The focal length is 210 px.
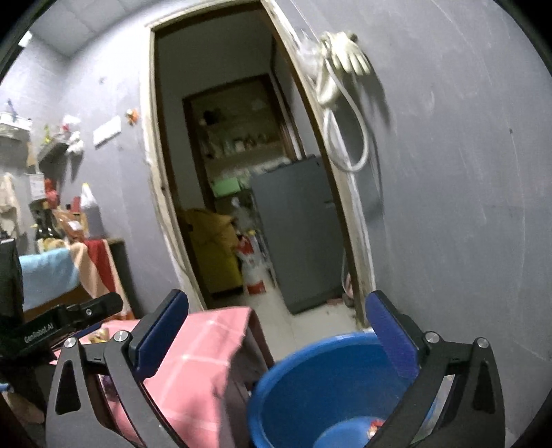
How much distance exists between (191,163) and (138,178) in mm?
1268

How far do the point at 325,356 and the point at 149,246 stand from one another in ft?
2.428

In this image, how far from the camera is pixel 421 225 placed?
54.3 centimetres

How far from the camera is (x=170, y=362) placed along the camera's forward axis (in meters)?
0.240

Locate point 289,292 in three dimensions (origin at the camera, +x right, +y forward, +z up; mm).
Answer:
(92, 1180, -361)

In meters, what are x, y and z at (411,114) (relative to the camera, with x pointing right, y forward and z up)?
(0.375, 0.423, 0.315)

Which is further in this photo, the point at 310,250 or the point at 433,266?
the point at 310,250

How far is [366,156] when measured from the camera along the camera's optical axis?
0.655m

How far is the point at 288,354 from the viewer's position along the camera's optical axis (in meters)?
0.889

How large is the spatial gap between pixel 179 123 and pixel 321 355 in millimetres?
2259

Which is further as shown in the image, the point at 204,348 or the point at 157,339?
the point at 204,348

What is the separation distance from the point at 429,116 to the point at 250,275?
5.179 feet

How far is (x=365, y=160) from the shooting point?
658 mm

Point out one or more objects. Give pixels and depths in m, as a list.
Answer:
- blue tub (311, 386): 0.318 m
- grey fridge (297, 234): 1.146 m

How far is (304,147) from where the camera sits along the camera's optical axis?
5.653 ft

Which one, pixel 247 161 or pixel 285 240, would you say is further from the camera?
pixel 247 161

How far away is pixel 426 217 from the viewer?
50.8 cm

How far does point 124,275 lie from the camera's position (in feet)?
2.423
